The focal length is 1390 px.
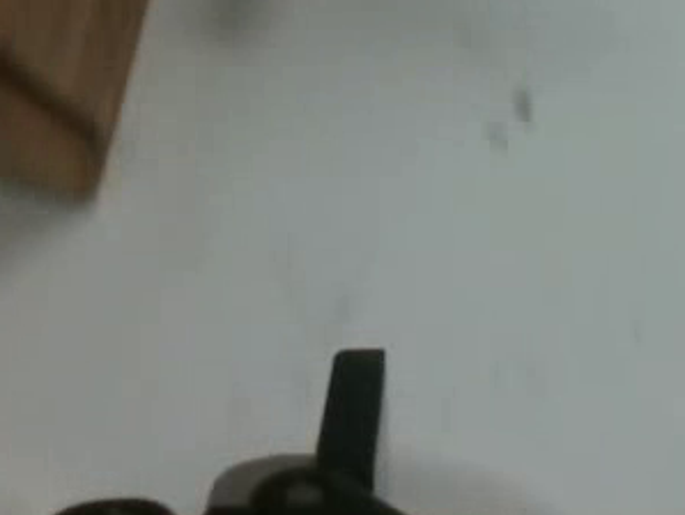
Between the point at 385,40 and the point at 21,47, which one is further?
the point at 385,40

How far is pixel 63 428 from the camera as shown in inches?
16.63

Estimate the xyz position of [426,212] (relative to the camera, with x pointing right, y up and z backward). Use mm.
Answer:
(25, 13, -419)

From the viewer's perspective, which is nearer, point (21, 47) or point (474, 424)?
point (21, 47)

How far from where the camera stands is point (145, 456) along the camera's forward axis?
0.419 meters

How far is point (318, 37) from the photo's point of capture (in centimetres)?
42.9

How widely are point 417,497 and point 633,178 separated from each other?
0.114 m

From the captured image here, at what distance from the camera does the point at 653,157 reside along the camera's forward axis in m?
0.414

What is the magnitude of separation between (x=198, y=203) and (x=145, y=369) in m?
0.051

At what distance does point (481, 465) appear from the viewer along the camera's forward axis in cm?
40.9

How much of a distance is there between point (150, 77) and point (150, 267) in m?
0.059

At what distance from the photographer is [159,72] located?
1.419 feet

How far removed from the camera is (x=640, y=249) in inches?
16.19

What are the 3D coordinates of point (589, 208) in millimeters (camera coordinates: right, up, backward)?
(74, 15, -414)

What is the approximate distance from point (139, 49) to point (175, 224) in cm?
5.7

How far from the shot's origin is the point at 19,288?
0.428 meters

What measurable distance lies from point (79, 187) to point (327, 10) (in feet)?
0.303

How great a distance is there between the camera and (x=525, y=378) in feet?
1.346

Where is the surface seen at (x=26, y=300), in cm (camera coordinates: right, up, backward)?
(-9.4, -1.2, -42.8)

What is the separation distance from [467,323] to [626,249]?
52 mm
